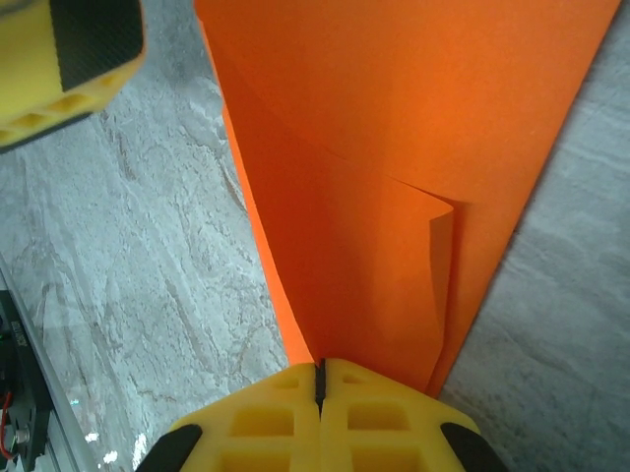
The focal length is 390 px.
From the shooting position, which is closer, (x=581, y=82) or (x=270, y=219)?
(x=581, y=82)

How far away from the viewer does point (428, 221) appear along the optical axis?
3.12 inches

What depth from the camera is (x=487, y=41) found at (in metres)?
0.071

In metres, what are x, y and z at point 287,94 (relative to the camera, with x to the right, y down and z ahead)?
(-0.008, -0.041, 0.111)

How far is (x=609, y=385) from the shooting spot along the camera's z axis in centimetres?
6.1

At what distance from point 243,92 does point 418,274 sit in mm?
82

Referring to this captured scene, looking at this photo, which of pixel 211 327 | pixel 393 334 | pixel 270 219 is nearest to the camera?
pixel 393 334

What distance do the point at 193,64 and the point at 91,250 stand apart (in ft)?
0.462

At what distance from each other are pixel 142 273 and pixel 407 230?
142 mm

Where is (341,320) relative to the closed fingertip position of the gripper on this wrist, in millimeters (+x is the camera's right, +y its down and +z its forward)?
(5, -15, 3)

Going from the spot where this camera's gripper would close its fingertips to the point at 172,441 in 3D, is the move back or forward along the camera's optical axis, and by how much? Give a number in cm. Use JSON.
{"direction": "back", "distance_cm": 3.5}

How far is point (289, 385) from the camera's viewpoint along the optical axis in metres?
0.078

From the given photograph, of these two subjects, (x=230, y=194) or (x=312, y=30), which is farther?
(x=230, y=194)

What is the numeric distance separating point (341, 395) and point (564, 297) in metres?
0.043

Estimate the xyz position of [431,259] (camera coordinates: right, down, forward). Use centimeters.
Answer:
(2.4, 0.5, 7.9)

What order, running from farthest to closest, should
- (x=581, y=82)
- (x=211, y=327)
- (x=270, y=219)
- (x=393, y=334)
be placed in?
(x=211, y=327) → (x=270, y=219) → (x=393, y=334) → (x=581, y=82)

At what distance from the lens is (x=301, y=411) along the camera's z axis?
0.220 ft

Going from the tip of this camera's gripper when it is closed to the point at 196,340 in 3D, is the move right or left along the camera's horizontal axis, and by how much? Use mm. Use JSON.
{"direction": "left", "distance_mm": 47}

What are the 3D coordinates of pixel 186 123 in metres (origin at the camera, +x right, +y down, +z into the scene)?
(-0.052, -0.045, 0.154)

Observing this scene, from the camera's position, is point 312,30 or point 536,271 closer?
point 536,271

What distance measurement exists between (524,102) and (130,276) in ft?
0.597

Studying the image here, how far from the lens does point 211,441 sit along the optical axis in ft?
0.192

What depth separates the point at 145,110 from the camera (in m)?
0.181

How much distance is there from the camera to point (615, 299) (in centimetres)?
6.0

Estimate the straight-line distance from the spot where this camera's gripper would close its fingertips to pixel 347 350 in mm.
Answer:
10

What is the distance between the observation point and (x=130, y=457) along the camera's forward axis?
18.6cm

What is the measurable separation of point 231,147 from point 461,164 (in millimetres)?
81
